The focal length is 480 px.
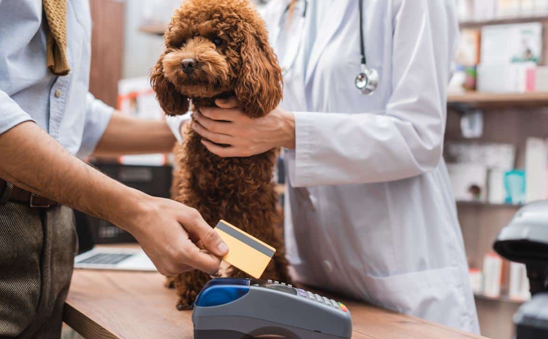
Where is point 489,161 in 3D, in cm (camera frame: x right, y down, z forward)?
(126, -5, 281)

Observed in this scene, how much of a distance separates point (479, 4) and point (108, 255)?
2395mm

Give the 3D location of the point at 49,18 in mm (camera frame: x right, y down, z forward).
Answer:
(-396, -267, 850)

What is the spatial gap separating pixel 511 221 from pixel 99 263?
112 cm

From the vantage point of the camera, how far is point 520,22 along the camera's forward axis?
9.00 ft

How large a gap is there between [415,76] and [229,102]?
368mm

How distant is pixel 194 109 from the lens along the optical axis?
0.91 m

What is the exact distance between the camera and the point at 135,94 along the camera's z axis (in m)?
3.07

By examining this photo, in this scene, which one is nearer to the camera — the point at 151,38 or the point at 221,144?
the point at 221,144

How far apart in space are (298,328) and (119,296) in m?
0.52

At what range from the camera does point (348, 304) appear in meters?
1.02

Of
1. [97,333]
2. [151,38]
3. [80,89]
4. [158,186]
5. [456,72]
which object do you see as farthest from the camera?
[151,38]

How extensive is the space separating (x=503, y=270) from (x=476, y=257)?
0.22 m

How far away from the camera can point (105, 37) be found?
3.36 m

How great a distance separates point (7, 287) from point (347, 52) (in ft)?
2.53

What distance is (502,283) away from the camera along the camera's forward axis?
8.97 feet

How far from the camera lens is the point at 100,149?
1298 millimetres

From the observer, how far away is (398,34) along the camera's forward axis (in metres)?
0.96

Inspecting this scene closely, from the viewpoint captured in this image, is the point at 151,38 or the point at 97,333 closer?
the point at 97,333

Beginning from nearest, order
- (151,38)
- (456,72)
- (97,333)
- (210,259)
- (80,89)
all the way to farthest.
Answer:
(210,259)
(97,333)
(80,89)
(456,72)
(151,38)

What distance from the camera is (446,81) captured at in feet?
3.30

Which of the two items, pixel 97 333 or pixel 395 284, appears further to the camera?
pixel 395 284

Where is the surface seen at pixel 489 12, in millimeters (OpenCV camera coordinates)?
(1216, -889, 2708)
